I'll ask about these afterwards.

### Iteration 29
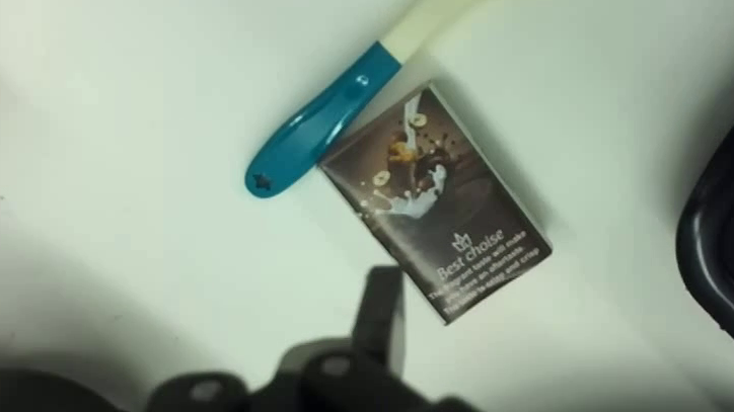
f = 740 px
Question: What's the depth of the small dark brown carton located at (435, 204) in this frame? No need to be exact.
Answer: Roughly 254 mm.


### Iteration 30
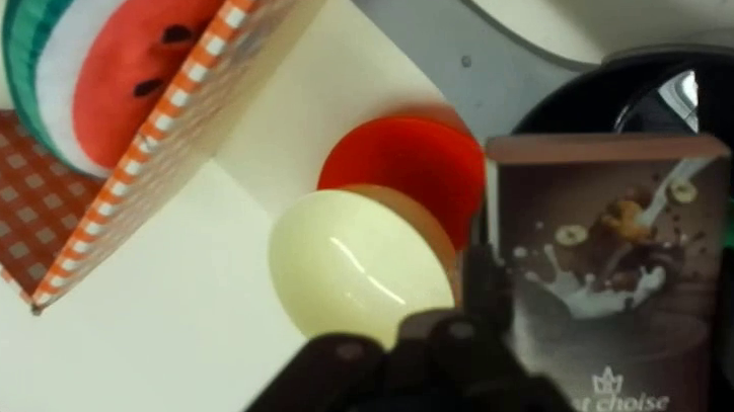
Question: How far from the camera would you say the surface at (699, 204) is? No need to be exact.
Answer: Approximately 138 mm.

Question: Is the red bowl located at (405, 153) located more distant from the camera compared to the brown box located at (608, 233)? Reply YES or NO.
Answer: YES


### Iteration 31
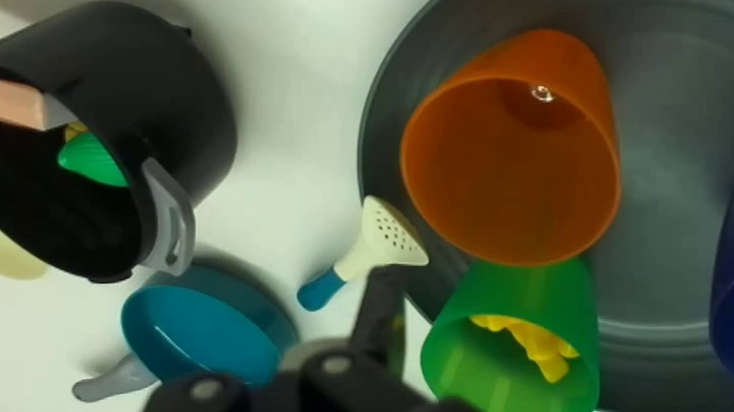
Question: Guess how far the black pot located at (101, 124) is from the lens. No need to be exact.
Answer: The depth is 314 mm.

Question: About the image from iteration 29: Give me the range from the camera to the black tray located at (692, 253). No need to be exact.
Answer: The depth is 238 mm.

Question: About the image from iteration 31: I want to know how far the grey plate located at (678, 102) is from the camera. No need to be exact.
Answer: The depth is 300 mm.

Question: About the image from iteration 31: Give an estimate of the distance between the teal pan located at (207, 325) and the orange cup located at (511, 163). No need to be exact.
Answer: Somewhere around 276 mm.

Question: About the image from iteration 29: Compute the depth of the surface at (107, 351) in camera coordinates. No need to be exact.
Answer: Its depth is about 306 mm.

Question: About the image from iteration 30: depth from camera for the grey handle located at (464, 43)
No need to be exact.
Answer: It's about 195 mm away.

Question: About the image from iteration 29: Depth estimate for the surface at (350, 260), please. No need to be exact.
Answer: Around 285 mm.

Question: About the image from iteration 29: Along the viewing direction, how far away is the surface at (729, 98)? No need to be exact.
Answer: Close to 252 mm.

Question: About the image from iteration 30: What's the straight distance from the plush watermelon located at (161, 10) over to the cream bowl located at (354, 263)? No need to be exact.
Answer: Roughly 123 mm.

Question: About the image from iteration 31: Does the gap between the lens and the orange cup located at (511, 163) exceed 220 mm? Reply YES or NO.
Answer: YES

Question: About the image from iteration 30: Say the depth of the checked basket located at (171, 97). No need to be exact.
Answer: 207 mm or so.

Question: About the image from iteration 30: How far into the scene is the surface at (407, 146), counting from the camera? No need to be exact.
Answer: 285 mm from the camera.

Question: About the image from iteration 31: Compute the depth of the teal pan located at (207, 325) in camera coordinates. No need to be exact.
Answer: Looks like 509 mm.

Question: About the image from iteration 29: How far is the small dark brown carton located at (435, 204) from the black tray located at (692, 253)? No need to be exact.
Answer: Just about 88 mm.

